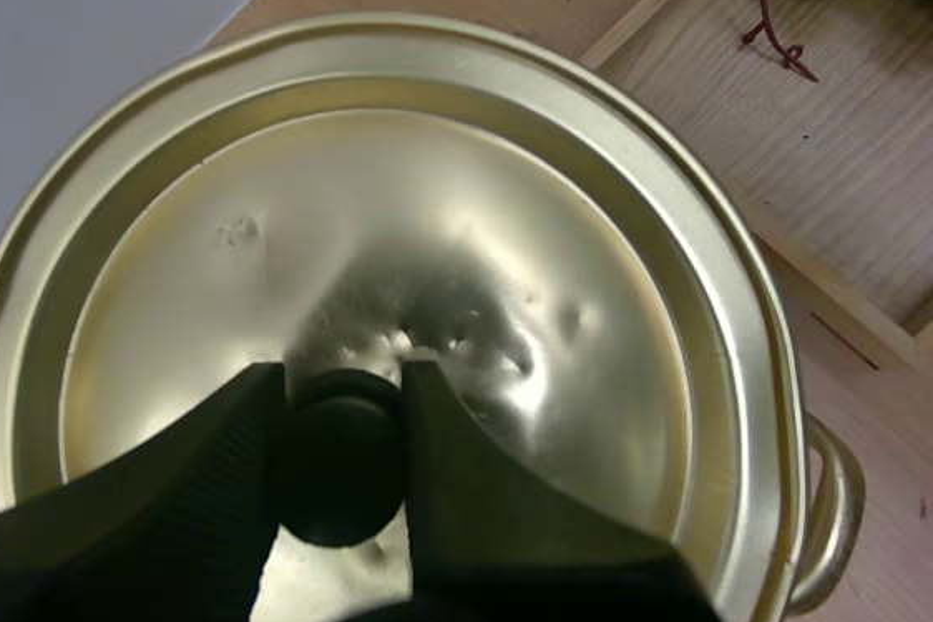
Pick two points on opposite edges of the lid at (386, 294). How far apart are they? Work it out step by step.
Real span: about 16.1 cm
Edges: (2, 243), (790, 349)
Apparent span = sqrt((790 - 2)^2 + (349 - 243)^2) = 795 px
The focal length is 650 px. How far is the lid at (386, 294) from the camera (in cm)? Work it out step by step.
Depth = focal length * real span / apparent span = 650 * 16.1 / 795 = 13.2 cm
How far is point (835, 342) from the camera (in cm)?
24.1
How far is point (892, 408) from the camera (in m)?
0.233
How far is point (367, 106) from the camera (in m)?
0.139
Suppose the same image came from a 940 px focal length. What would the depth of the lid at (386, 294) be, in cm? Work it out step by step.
Depth = focal length * real span / apparent span = 940 * 16.1 / 795 = 19.0 cm
